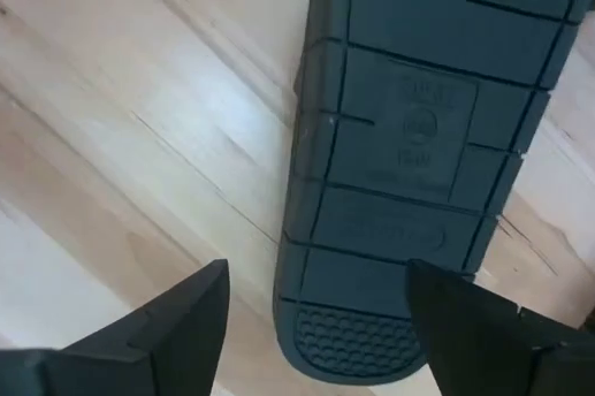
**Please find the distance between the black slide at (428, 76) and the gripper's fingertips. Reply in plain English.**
Straight-line range from the fingertips to the black slide at (428, 76): 7.9 cm.

